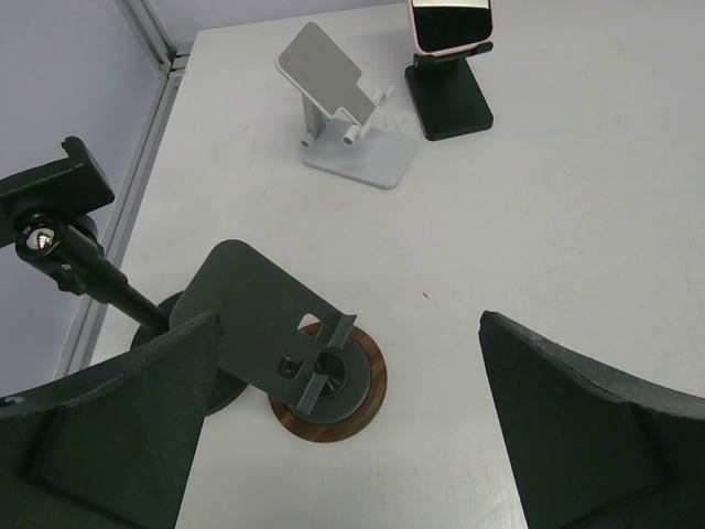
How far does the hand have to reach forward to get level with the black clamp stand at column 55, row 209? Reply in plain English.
Estimated 9.2 cm.
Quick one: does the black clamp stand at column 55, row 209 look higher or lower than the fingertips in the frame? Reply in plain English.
The black clamp stand at column 55, row 209 is higher in the frame.
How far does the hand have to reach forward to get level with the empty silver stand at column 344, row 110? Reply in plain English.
Estimated 26.7 cm.
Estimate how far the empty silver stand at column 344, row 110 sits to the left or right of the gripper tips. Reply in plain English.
Best guess: 0.8 cm left.
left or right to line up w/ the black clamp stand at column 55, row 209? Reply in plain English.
Left, as far as I can tell.
